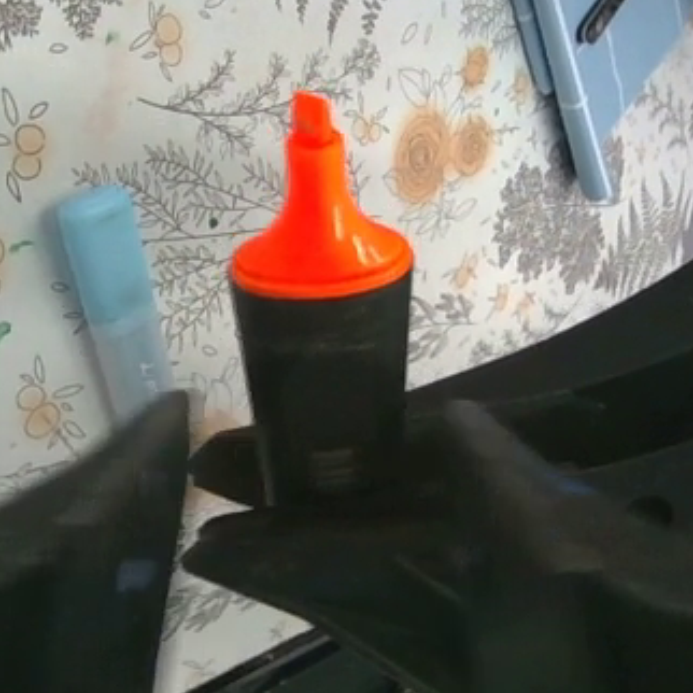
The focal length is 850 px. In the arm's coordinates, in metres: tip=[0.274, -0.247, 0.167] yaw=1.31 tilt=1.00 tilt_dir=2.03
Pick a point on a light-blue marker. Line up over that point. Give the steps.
Light-blue marker: at (97, 220)
Where the gripper would land: (315, 415)
Offset right in the image ~ 0.042 m, after correcting for the viewing angle (in raw pixels, the point is left of the landing spot)
Offset up in the image ~ 0.013 m
Image right, in the arm's axes = (cos(yaw), sin(yaw)) = (cos(1.31), sin(1.31)) = (0.258, 0.966)
Image up, in the arm's axes = (-sin(yaw), cos(yaw)) = (-0.966, 0.258)
Move = offset right * image right + offset up * image up = 0.042 * (0.258, 0.966) + 0.013 * (-0.966, 0.258) = (-0.002, 0.044) m
Target = tip + move = (0.274, -0.247) + (-0.002, 0.044) = (0.272, -0.203) m
Distance to move = sqrt((-0.002)**2 + 0.044**2) = 0.044 m
Lined up before the move (within 0.02 m)? 0.044 >= 0.02, so no
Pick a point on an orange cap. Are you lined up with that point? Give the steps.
Orange cap: at (323, 250)
Where the gripper would land: (315, 415)
Offset right in the image ~ -0.012 m
Offset up in the image ~ 0.033 m
Image right, in the arm's axes = (cos(yaw), sin(yaw)) = (cos(1.31), sin(1.31)) = (0.258, 0.966)
Image up, in the arm's axes = (-sin(yaw), cos(yaw)) = (-0.966, 0.258)
Move = offset right * image right + offset up * image up = -0.012 * (0.258, 0.966) + 0.033 * (-0.966, 0.258) = (-0.035, -0.003) m
Target = tip + move = (0.274, -0.247) + (-0.035, -0.003) = (0.239, -0.250) m
Distance to move = sqrt((-0.035)**2 + (-0.003)**2) = 0.035 m
Lined up (within 0.02 m)? 0.035 >= 0.02, so no
